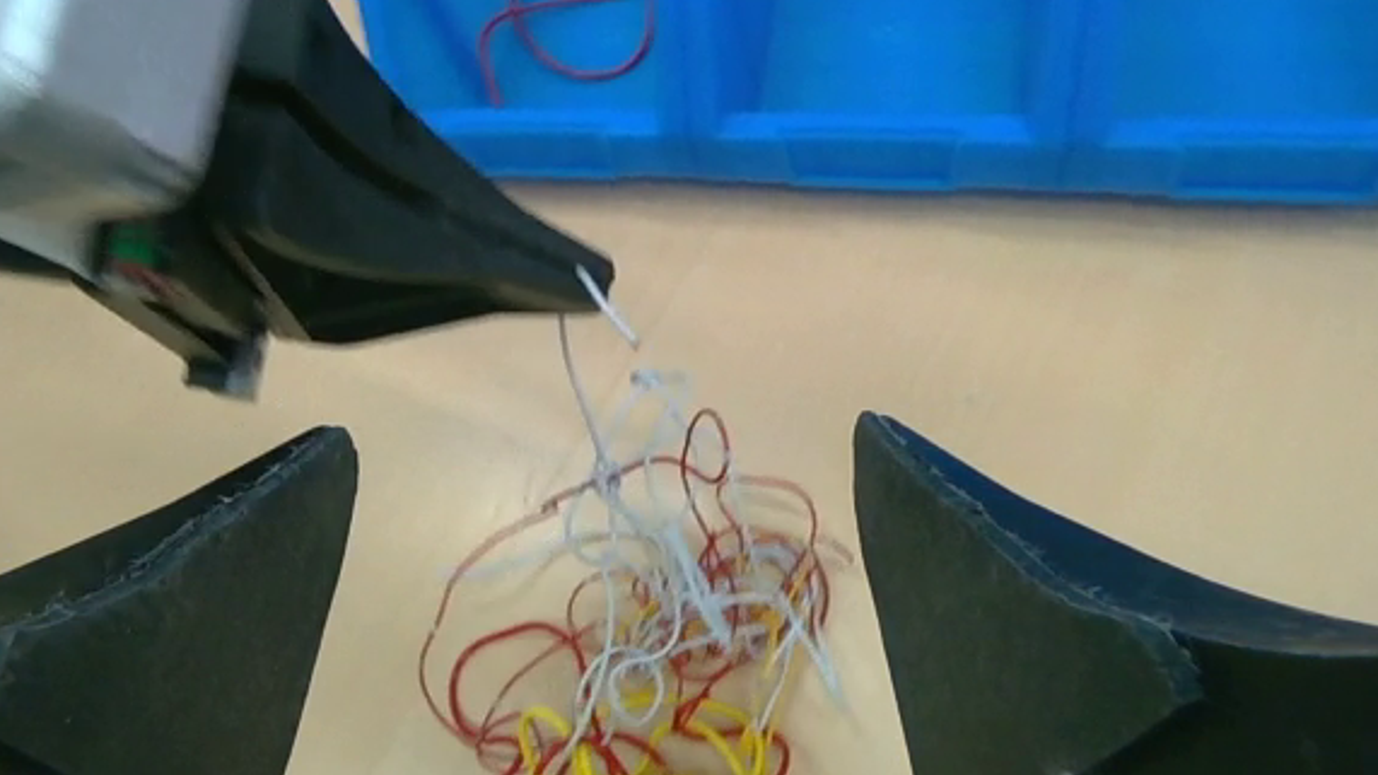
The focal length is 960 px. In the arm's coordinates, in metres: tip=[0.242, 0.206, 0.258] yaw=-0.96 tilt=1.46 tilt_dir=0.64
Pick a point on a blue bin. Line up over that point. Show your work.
Blue bin: at (1244, 15)
Going straight down, the gripper lands at: (782, 723)
Error right in the picture ≈ 0.243 m
Error up in the picture ≈ 0.289 m
Picture right, in the arm's axes = (cos(yaw), sin(yaw)) = (cos(-0.96), sin(-0.96)) = (0.574, -0.819)
Picture up, in the arm's axes = (-sin(yaw), cos(yaw)) = (0.819, 0.574)
Move = error right × picture right + error up × picture up = 0.243 × (0.574, -0.819) + 0.289 × (0.819, 0.574) = (0.376, -0.033) m
Goal = tip + move = (0.242, 0.206) + (0.376, -0.033) = (0.618, 0.173) m
Distance to move = √(0.376² + (-0.033)²) = 0.377 m
Lined up before moving (within 0.02 m)? 0.377 ≥ 0.02, so no
